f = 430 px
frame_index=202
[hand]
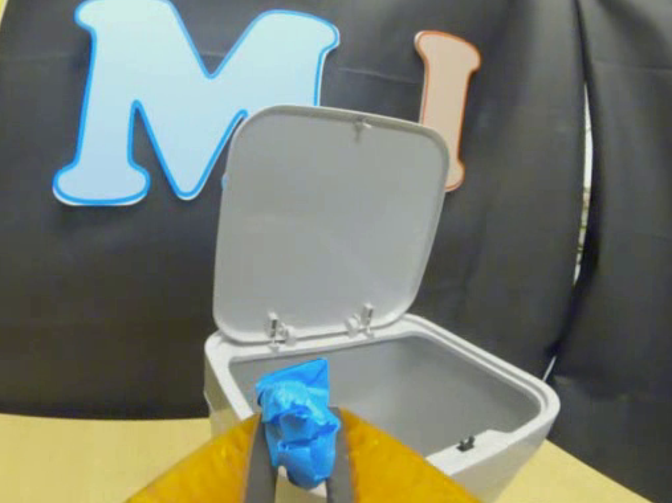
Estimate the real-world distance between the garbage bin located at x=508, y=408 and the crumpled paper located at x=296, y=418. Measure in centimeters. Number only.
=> 26
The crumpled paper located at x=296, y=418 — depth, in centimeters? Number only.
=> 12
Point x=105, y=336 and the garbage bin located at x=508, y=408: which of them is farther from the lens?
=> point x=105, y=336
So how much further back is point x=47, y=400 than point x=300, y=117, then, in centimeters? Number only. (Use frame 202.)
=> 20
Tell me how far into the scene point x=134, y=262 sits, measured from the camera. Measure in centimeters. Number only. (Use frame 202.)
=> 51
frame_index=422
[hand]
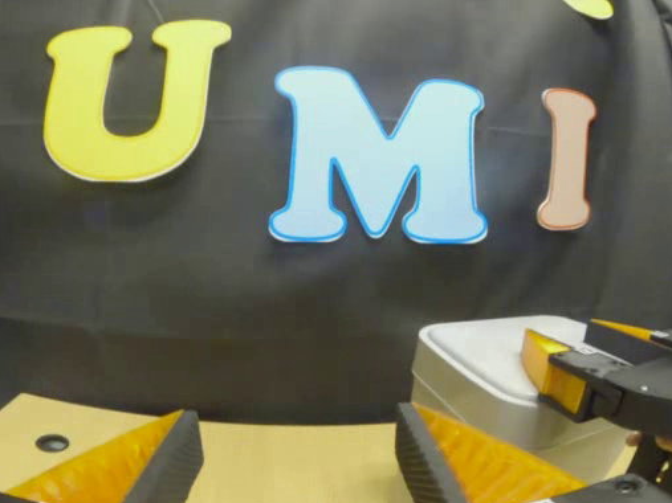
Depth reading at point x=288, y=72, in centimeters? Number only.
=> 62
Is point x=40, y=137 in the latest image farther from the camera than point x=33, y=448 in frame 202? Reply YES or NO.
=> YES
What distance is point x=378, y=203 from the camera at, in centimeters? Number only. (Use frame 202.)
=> 35
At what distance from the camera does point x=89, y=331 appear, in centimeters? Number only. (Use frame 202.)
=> 50
